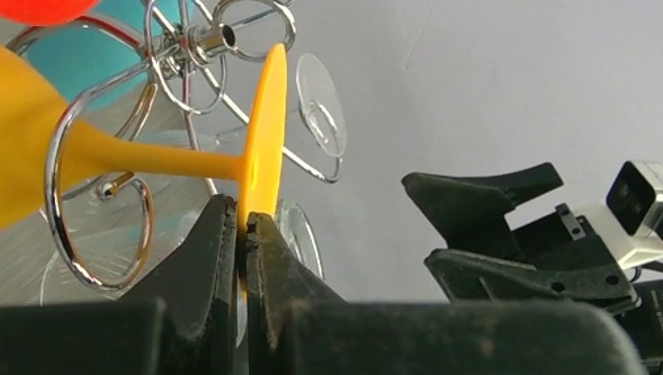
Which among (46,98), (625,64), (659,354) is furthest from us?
(625,64)

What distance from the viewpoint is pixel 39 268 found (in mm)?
513

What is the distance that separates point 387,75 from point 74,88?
488mm

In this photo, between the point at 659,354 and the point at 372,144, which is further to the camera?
the point at 372,144

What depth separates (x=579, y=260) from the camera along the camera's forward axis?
40.8 centimetres

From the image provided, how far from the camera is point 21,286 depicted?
491 mm

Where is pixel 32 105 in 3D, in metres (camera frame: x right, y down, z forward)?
(-0.080, -0.022, 0.141)

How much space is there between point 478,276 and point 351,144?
462 mm

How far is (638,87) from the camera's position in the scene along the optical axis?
2.309 ft

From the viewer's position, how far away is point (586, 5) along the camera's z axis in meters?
0.673

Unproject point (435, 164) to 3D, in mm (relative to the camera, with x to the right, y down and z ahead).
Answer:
(140, -33, 800)

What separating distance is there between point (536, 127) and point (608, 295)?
407mm

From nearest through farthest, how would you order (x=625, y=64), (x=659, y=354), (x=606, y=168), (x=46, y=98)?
(x=46, y=98) → (x=659, y=354) → (x=625, y=64) → (x=606, y=168)

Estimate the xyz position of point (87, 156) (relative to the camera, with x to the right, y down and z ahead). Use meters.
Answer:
(-0.064, -0.008, 0.141)

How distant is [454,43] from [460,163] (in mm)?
164

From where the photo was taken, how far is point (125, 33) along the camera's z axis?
24.6cm

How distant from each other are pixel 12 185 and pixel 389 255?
0.771m

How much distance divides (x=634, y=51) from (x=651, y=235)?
14.33 inches

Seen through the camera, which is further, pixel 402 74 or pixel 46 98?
pixel 402 74

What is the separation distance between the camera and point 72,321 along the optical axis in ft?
0.106

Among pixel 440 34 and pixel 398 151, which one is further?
pixel 398 151

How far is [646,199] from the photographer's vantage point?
15.76 inches

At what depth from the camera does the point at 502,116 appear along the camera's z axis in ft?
2.463
